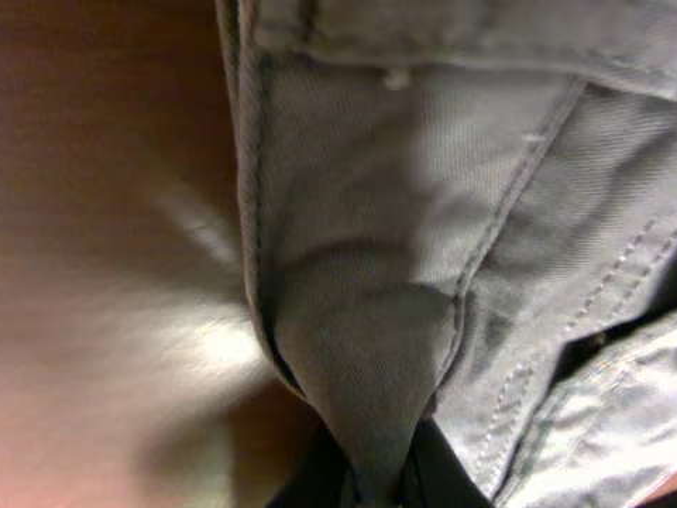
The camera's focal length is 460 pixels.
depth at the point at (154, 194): 6.8 centimetres
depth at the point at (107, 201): 6.7 centimetres
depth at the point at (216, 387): 9.7 centimetres
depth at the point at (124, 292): 7.6 centimetres
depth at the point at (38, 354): 8.0 centimetres
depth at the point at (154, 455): 10.6 centimetres
